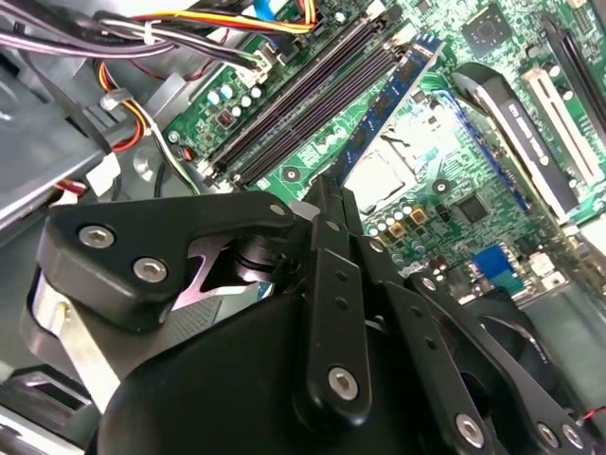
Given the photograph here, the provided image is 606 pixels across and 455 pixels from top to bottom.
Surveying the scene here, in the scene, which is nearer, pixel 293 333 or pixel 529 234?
pixel 293 333

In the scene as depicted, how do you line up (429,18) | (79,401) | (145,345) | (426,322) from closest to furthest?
(145,345), (426,322), (79,401), (429,18)

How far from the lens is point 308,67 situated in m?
0.224

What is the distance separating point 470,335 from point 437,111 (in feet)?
0.551

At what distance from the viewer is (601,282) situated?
0.215 m

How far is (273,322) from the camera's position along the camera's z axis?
0.081 m

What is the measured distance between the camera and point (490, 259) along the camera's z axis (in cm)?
28.3

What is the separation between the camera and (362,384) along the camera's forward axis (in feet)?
0.220

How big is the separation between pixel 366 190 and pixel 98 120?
0.177 meters

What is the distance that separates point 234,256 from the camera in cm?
11.4

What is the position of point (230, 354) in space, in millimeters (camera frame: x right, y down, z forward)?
(-13, 24, 69)

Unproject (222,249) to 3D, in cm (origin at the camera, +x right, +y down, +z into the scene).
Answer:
(-2.2, 0.7, 10.3)

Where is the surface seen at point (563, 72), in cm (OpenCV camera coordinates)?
(15.2, -8.8, 21.5)

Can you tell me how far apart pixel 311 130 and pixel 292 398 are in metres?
0.202

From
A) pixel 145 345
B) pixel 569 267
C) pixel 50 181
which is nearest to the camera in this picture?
pixel 145 345

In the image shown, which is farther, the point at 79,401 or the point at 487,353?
the point at 79,401

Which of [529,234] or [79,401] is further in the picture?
[529,234]

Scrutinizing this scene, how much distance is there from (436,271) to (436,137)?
4.34 inches

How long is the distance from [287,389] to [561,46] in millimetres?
241

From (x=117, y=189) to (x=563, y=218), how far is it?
248 mm

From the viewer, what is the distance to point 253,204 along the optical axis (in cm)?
11.3

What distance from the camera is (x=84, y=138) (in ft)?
0.632

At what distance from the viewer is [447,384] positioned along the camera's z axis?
0.076 meters
